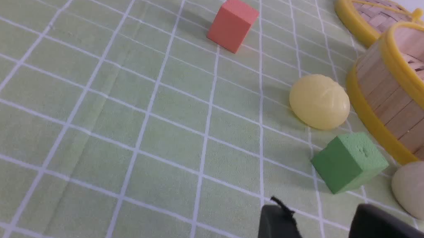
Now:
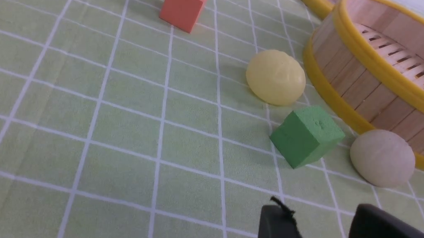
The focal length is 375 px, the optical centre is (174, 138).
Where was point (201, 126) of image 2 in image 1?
[243, 144]
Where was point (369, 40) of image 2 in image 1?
[415, 70]
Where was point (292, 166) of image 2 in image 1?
[333, 192]
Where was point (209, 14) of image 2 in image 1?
[255, 36]
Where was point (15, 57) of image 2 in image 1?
[73, 67]
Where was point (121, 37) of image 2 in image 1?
[170, 54]
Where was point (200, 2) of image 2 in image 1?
[248, 24]
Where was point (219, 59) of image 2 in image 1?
[263, 80]
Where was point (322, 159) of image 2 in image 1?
[363, 187]
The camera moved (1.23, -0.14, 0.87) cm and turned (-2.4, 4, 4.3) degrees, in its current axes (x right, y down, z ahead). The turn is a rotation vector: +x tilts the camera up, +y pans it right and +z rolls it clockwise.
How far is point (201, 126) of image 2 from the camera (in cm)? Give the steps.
In image 1: (243, 144)
Lens distortion: small
Without the rotation = (243, 144) rotated by (2.4, -4, -4.3) degrees = (216, 124)
Shift in x = 216 - 201 = 15 px
Pixels from centre = 216 - 174 = 42 px
Depth = (focal length × move right - pixels from centre × move ahead) / shift = (375 × 1.23 - 42 × 0.87) / 15 = (461.25 - 36.54) / 15 = 424.71 / 15 = 28.3 cm
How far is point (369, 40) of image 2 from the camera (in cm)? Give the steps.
In image 1: (415, 70)
Lens distortion: small
Without the rotation = (415, 70) rotated by (2.4, -4, -4.3) degrees = (375, 40)
Shift in x = 375 - 369 = 6 px, too small to triangulate
Depth ≈ 46.3 cm
